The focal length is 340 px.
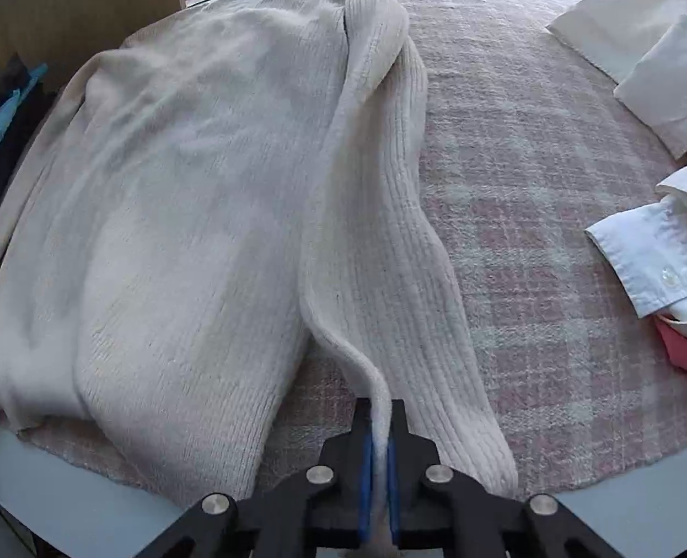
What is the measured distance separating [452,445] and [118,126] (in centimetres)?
34.3

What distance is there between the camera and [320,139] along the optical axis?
7.08 inches

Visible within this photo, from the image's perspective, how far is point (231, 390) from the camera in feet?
0.434

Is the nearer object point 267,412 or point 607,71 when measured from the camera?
point 267,412

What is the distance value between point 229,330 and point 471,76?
232mm

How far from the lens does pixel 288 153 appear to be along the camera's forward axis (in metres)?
0.180

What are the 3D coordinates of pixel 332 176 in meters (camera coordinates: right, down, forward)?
(-0.005, -0.045, 0.144)

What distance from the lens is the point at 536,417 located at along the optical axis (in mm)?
118

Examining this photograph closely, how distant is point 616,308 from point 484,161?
10.7 centimetres

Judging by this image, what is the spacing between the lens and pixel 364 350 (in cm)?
12.4

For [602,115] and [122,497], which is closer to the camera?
[122,497]

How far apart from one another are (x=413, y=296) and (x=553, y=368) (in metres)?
0.073

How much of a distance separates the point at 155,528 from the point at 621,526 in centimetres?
23.5

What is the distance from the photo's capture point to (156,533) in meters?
0.115

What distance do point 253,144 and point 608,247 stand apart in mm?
206

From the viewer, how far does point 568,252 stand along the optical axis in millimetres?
145

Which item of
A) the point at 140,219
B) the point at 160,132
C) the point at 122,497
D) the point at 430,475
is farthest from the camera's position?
the point at 160,132

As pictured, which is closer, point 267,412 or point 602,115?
point 267,412

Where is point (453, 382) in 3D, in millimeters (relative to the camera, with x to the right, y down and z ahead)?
(41, 38, 117)

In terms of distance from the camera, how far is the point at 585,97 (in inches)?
7.62

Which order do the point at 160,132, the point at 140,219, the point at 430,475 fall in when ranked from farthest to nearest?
the point at 160,132
the point at 140,219
the point at 430,475

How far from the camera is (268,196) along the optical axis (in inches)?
6.73

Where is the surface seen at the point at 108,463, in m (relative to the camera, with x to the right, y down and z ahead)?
(-0.132, 0.093, 0.130)
